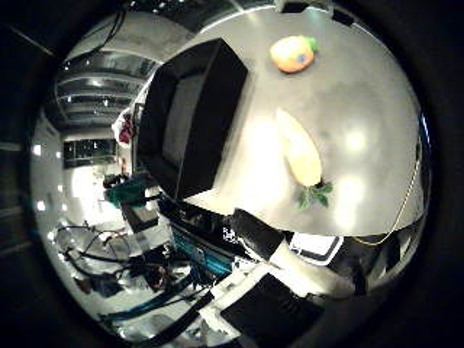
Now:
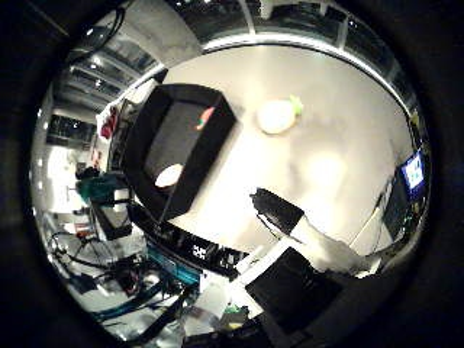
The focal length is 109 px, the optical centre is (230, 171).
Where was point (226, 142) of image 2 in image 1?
[243, 96]
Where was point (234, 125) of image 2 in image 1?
[247, 76]
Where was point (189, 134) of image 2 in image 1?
hidden
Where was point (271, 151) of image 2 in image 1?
[300, 93]
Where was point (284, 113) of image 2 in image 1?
[301, 46]
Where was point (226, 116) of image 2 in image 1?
[235, 64]
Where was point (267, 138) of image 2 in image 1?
[288, 79]
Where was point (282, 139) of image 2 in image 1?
[305, 79]
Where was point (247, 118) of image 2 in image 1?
[259, 65]
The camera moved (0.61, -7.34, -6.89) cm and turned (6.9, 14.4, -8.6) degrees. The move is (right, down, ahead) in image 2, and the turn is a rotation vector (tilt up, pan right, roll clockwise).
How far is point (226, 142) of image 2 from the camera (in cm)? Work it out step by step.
In image 1: (243, 96)
Lens distortion: too large to triangulate
Depth by eye ≈ 36.2 cm
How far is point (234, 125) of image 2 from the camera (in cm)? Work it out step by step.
In image 1: (247, 76)
Lens distortion: too large to triangulate
Depth by eye ≈ 35.8 cm
